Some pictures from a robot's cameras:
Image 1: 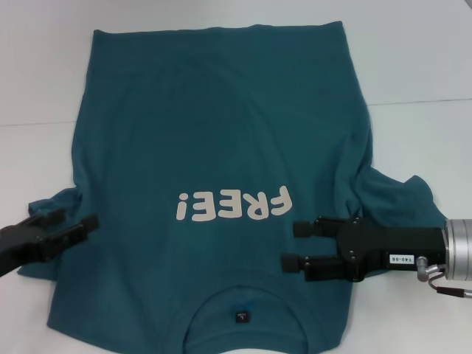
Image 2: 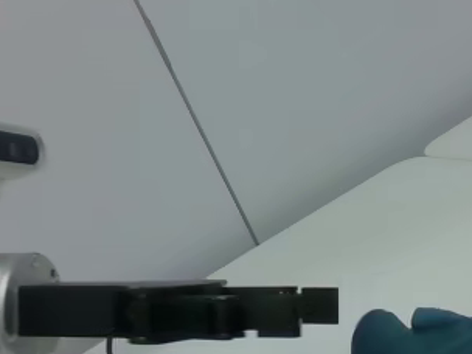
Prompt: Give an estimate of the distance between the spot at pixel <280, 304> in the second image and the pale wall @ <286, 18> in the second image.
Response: About 0.502 meters

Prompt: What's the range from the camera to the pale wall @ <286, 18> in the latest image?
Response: About 0.898 meters

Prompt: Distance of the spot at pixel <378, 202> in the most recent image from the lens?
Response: About 0.833 meters

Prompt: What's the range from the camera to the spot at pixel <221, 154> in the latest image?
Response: About 0.897 meters

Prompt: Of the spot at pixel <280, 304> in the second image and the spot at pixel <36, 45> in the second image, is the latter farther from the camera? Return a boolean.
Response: True

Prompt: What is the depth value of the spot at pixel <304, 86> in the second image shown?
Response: About 0.914 meters

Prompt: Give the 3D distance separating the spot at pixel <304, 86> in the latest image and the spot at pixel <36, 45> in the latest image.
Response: About 0.258 meters

